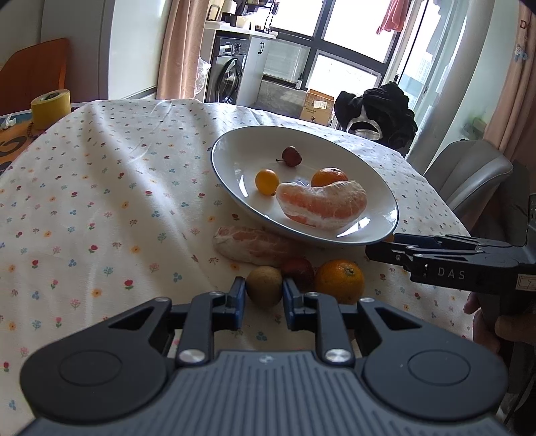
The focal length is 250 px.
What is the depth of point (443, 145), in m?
1.02
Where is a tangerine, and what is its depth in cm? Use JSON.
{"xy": [326, 176], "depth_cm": 25.0}
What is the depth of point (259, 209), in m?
0.23
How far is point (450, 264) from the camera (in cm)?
14.3
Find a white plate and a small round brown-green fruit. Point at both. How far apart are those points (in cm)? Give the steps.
White plate: at (246, 150), depth ≈ 28.1 cm
Small round brown-green fruit: at (265, 280), depth ≈ 14.1 cm
Difference in the image plane ≈ 11.9 cm
Depth difference = 28.1 - 14.1 = 14.0 cm
Straight-line distance = √(difference in the image plane² + depth difference²) = √(11.9² + 14.0²) = 18.4 cm
